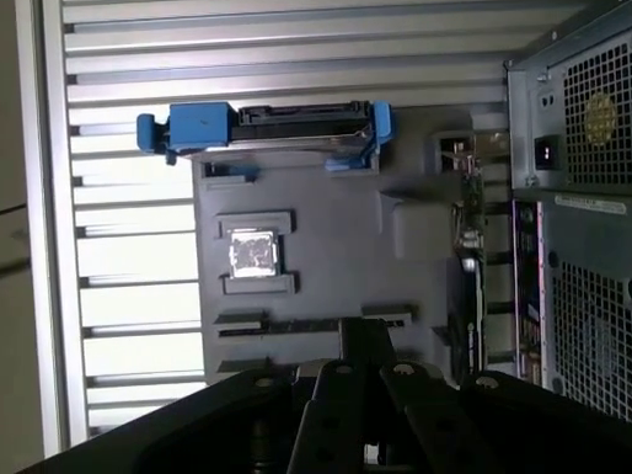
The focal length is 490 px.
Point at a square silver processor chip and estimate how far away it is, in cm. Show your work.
Location: (252, 246)
Edge pixels: (230, 254), (278, 254)
Span in the image = 278 - 230 = 48 px
True span ≈ 3.6 cm
Distance from the camera = focal length × true span / span in the image = 490 × 3.6 / 48 = 36.8 cm
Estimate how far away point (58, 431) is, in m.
0.380
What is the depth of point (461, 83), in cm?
38.0
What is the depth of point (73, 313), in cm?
37.9
